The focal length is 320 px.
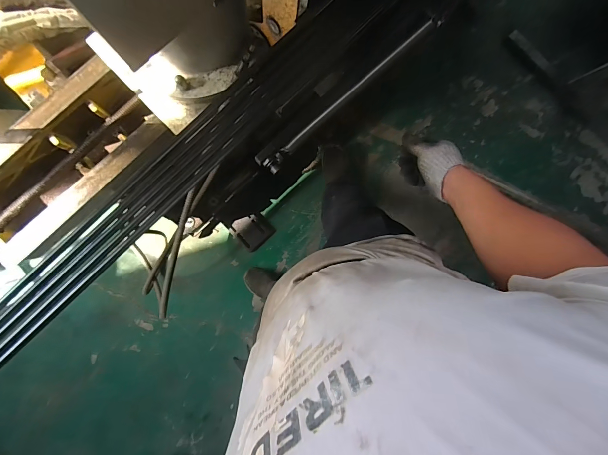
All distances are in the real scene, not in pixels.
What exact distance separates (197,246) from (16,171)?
676 mm

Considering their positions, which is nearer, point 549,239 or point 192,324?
point 549,239

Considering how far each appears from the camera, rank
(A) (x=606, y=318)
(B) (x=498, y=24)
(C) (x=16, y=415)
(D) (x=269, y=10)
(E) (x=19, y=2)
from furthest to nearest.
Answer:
(B) (x=498, y=24), (C) (x=16, y=415), (E) (x=19, y=2), (D) (x=269, y=10), (A) (x=606, y=318)

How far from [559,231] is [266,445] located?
0.402m

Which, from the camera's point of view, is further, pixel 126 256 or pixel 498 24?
pixel 498 24

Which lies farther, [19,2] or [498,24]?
[498,24]

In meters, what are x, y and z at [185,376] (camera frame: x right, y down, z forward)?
(-0.514, 0.639, 1.384)

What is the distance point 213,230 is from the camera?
1.394m

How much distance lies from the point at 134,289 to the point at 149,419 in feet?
1.840

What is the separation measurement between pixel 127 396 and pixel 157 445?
9.53 inches

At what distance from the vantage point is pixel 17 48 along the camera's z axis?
823 millimetres

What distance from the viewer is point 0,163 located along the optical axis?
0.757 meters

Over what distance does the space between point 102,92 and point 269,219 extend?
79.6cm

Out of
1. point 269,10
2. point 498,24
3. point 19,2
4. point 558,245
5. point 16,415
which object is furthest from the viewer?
point 498,24

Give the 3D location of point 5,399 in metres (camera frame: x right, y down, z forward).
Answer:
(-1.202, 0.687, 1.263)

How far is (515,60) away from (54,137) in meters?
1.972

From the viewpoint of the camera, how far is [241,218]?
1403mm

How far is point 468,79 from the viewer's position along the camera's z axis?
1527 mm

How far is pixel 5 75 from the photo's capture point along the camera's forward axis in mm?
837

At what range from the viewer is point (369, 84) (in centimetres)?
133.1

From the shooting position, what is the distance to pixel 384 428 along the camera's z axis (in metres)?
0.177

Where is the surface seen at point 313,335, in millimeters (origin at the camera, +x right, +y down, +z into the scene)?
(8, 91, 276)

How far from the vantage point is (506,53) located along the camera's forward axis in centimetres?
160.4
